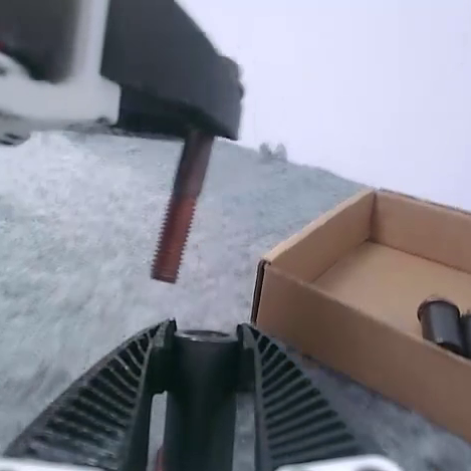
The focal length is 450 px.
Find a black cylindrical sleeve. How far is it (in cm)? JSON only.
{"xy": [202, 392], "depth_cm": 11.6}
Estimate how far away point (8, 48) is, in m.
0.071
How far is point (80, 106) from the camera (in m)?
0.086
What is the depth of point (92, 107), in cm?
8.8
